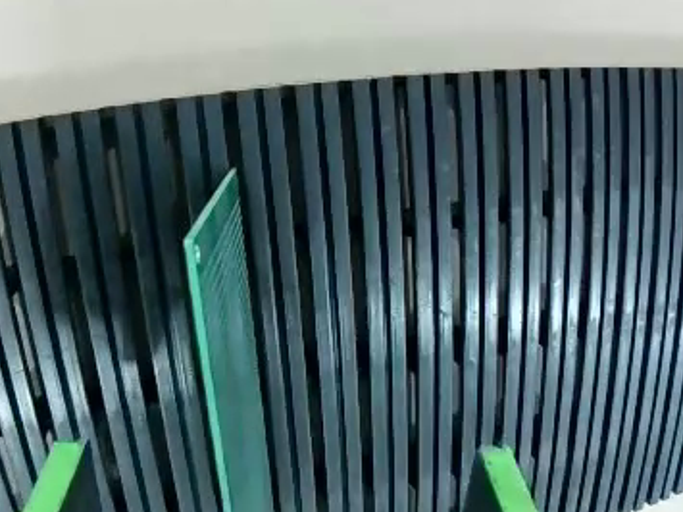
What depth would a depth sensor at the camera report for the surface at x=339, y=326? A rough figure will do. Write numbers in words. eight inches
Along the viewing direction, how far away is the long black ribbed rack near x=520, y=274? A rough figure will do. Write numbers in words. eight inches
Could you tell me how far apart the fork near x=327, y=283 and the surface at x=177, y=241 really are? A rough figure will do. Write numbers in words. not in view
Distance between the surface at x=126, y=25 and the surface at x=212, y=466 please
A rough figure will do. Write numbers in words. five inches
